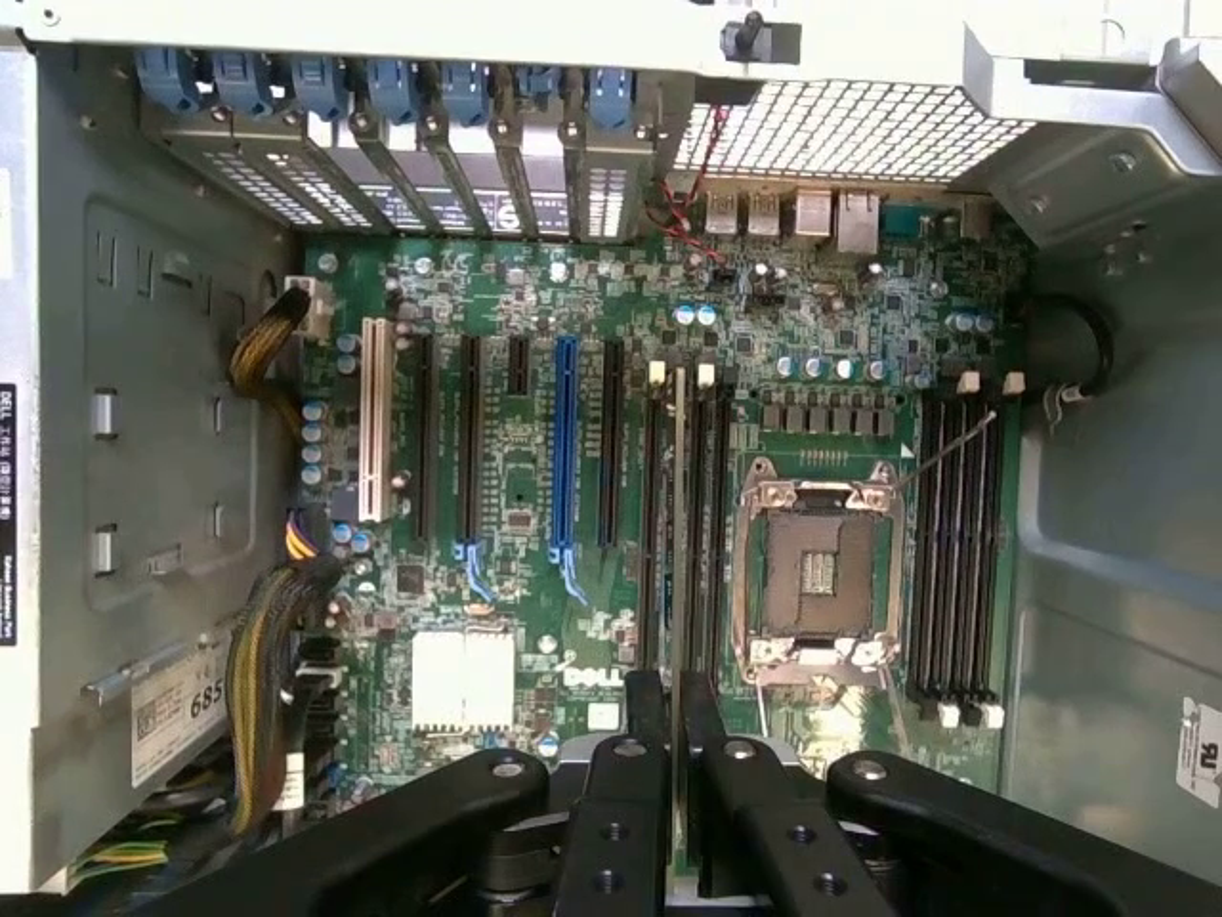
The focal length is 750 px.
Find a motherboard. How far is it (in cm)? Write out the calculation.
Location: (592, 463)
Opposite edges: (298, 515), (1015, 494)
Size in pixels = √((1015 − 298)² + (515 − 494)²) = 717 px
Physical size ≈ 31.4 cm
Distance from the camera = focal length × physical size ÷ size in pixels = 750 × 31.4 ÷ 717 = 32.8 cm
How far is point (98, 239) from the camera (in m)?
0.199
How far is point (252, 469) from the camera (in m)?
0.298
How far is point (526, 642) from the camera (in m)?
0.336
